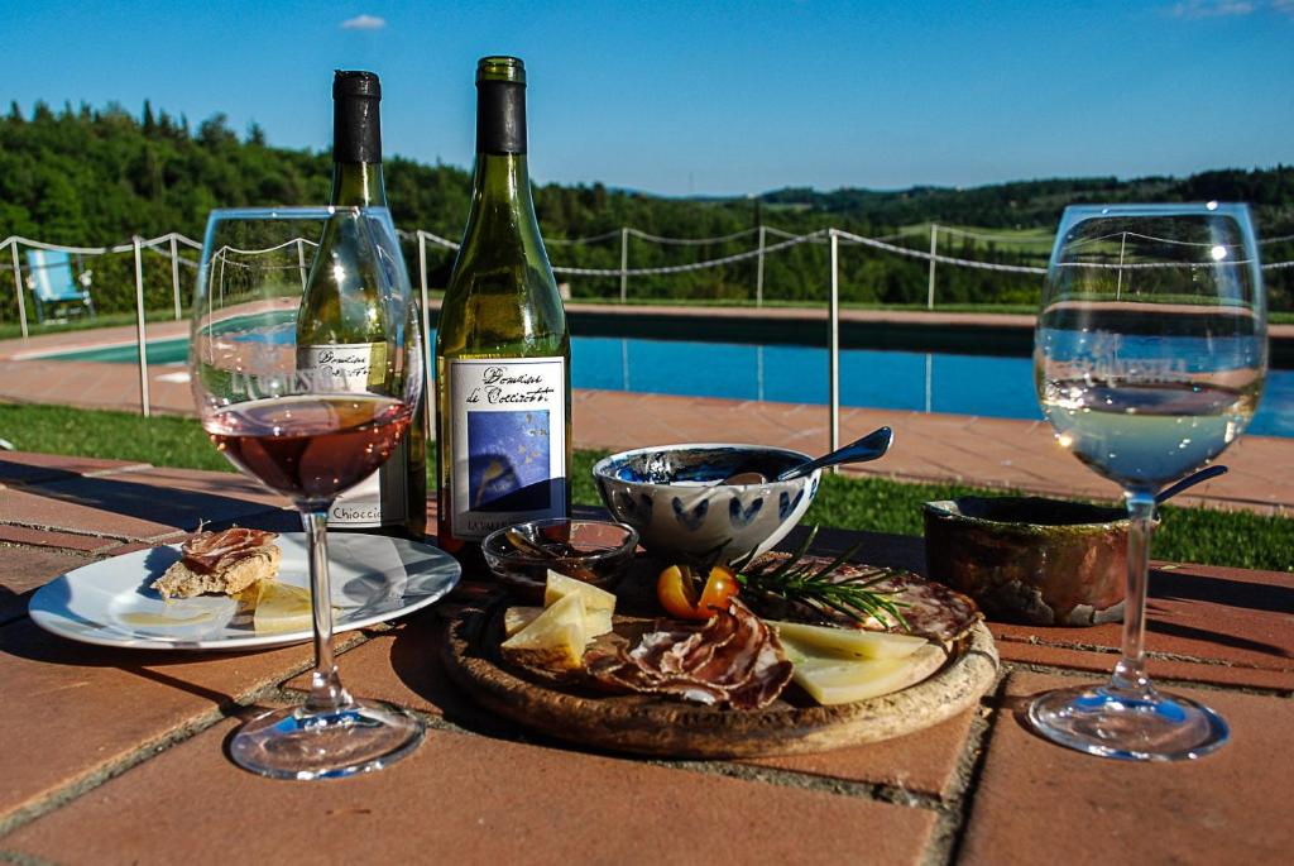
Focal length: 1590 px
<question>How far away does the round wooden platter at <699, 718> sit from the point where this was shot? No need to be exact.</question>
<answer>Roughly 66cm</answer>
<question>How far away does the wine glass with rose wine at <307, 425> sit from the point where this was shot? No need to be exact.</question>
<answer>Roughly 68cm</answer>
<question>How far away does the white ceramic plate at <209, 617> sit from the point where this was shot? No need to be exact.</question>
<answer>Roughly 81cm</answer>
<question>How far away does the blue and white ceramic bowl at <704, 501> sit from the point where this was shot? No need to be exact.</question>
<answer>Roughly 81cm</answer>
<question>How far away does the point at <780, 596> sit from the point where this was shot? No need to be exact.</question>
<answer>Roughly 78cm</answer>
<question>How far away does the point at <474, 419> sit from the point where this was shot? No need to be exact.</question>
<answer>Roughly 91cm</answer>
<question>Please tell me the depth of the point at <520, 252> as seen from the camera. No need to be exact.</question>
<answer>Roughly 104cm</answer>
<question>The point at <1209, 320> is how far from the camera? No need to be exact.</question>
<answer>Roughly 69cm</answer>
